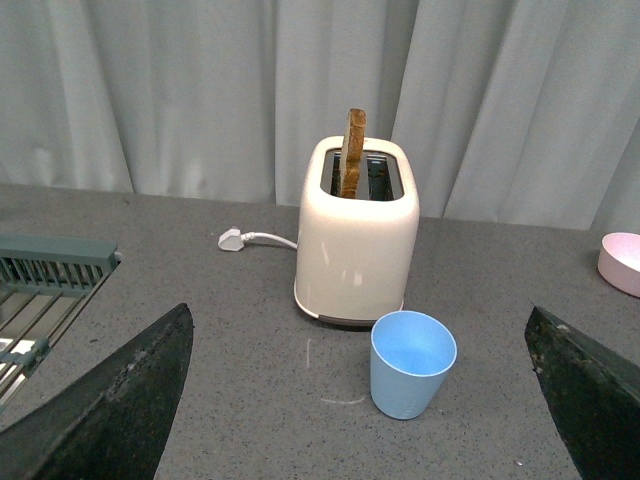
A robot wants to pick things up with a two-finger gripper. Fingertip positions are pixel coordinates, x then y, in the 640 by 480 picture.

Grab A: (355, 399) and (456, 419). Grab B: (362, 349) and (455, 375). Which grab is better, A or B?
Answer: B

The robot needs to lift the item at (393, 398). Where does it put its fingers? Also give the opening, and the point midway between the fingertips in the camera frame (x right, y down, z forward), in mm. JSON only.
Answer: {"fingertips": [[363, 346], [455, 376]], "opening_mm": 90, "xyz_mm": [85, 110, 382]}

